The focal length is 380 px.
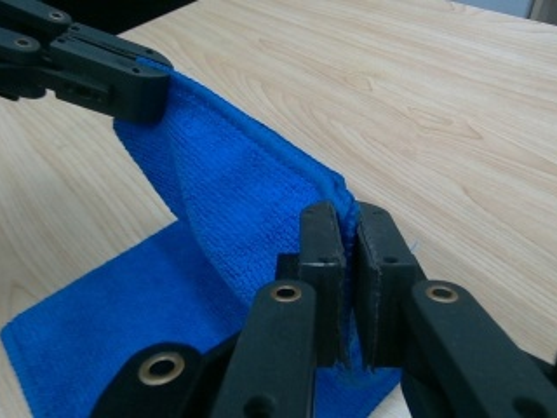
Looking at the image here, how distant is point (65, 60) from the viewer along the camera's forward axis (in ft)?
0.468

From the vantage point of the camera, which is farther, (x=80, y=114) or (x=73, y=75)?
(x=80, y=114)

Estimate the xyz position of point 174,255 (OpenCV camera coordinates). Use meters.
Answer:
(-0.059, 0.027, 0.223)

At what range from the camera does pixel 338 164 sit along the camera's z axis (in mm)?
259

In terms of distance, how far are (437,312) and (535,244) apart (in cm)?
17.3

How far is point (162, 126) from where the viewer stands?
6.30 inches

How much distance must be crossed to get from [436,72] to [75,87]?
0.917 feet

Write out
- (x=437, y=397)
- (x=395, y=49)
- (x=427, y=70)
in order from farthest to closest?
(x=395, y=49)
(x=427, y=70)
(x=437, y=397)

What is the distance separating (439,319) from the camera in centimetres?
6.0

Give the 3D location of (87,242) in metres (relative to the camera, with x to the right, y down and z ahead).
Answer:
(-0.121, 0.022, 0.251)

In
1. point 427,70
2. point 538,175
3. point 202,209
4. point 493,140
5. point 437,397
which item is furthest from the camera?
point 427,70

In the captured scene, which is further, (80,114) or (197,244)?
(80,114)

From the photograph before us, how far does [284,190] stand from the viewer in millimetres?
116

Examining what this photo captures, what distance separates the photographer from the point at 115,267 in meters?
0.223

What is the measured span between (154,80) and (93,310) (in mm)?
127

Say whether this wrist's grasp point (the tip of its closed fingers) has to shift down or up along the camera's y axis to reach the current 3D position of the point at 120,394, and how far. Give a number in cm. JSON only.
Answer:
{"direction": "down", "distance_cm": 1.7}

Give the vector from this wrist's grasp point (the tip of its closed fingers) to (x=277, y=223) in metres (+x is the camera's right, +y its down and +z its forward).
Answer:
(-0.018, -0.004, 0.001)

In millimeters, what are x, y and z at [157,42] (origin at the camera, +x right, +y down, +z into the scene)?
(-135, -187, 435)

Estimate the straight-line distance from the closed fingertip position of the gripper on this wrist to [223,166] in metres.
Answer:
0.051

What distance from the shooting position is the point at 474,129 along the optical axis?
26.0cm

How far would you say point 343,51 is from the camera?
1.181ft

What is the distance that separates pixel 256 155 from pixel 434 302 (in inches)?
3.20

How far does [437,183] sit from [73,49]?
20.2 cm

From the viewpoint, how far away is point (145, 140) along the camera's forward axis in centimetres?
16.6

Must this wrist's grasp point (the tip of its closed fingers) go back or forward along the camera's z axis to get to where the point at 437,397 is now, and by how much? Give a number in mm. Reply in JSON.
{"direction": "back", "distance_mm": 52}

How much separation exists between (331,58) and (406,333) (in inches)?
13.03

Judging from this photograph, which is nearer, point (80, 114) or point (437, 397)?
point (437, 397)
